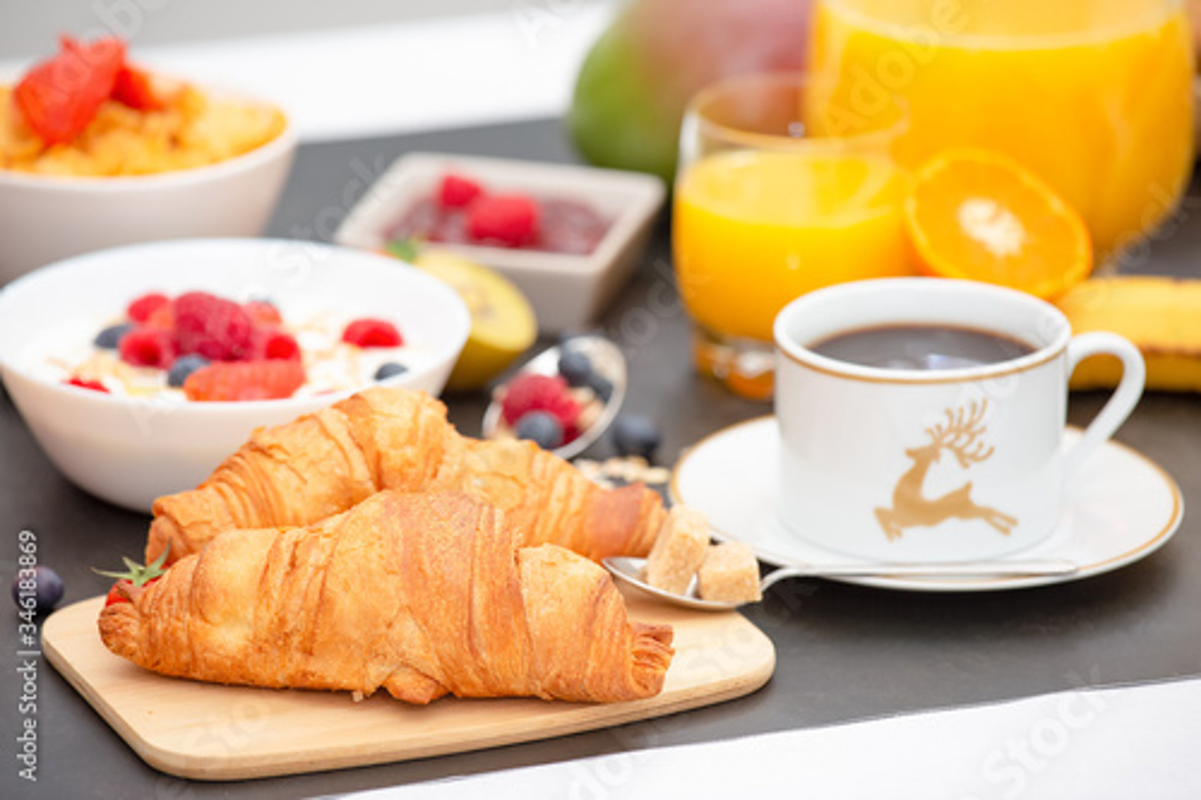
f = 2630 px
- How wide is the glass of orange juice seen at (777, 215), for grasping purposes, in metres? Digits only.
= 0.089
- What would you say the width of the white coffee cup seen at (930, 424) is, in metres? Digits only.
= 0.105
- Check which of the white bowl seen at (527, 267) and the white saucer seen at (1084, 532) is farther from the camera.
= white bowl
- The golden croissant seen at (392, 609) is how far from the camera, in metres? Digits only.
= 0.705
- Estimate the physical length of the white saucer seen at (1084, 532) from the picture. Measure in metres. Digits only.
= 0.156
